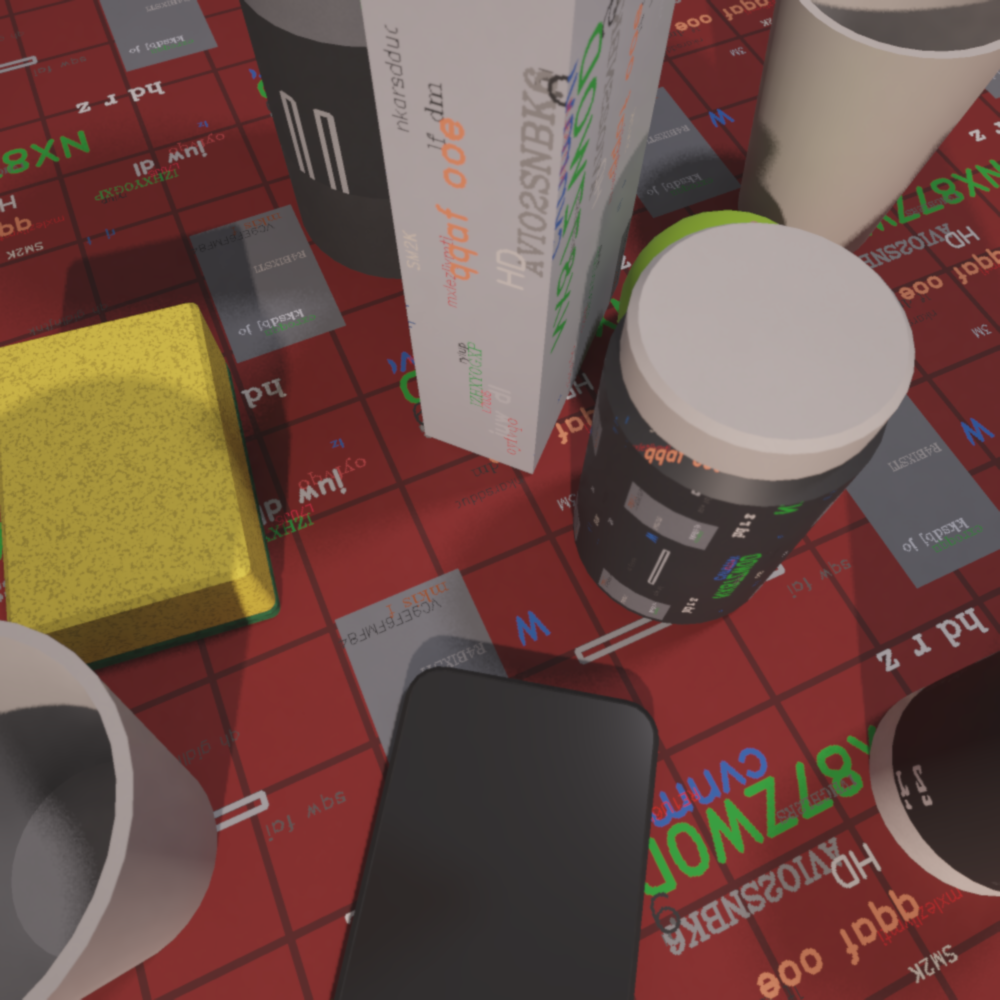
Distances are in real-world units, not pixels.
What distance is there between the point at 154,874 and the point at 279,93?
0.222 meters

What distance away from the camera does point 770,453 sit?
0.517 feet

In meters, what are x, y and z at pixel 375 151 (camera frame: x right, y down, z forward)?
(-0.040, -0.111, 0.259)

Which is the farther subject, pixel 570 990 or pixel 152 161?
pixel 152 161

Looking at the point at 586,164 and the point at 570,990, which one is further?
the point at 570,990

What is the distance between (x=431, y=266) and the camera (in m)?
0.202

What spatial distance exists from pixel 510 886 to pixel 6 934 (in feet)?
0.419

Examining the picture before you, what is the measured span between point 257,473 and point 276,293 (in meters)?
0.077

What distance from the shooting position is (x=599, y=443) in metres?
0.200

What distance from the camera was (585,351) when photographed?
0.959 feet

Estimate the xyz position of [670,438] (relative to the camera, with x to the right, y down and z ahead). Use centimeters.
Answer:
(3.5, -1.3, 16.9)

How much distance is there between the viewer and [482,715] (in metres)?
0.233

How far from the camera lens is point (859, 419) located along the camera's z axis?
0.158m

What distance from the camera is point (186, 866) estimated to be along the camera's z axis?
0.190m

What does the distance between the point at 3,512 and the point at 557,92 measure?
0.611ft

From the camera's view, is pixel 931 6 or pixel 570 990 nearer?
pixel 570 990

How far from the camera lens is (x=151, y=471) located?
0.233 m
